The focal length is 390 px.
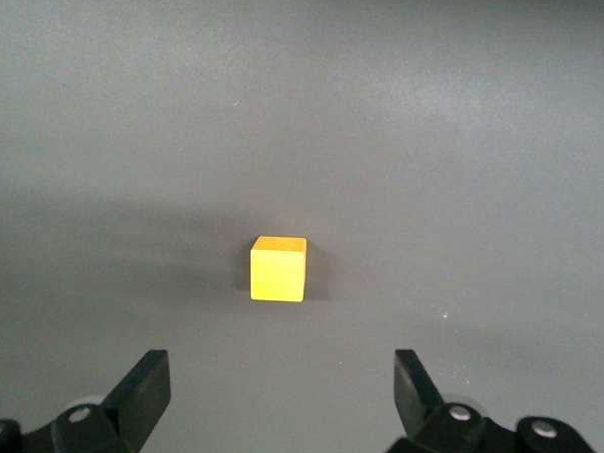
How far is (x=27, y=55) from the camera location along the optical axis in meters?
0.37

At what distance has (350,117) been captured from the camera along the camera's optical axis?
0.37m

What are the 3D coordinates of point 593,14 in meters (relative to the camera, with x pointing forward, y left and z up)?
(0.345, -0.261, 0.190)

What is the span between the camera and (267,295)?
0.36 metres

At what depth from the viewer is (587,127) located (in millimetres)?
366

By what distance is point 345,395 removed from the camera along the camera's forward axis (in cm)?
44.2

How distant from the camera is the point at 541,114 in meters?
0.36

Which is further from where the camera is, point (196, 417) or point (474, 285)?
point (196, 417)

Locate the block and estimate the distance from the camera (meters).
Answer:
(278, 269), 0.358 meters

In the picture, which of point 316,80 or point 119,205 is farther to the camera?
point 119,205

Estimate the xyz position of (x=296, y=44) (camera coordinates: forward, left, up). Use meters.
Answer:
(0.358, 0.006, 0.171)

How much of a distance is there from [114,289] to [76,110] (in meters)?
0.19

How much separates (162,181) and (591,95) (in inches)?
16.69

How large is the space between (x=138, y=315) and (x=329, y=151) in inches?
10.95

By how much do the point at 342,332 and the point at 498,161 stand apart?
0.784ft

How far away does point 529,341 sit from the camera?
0.42m

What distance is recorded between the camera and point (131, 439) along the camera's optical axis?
12.0 cm

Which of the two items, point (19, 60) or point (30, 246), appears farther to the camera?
point (30, 246)
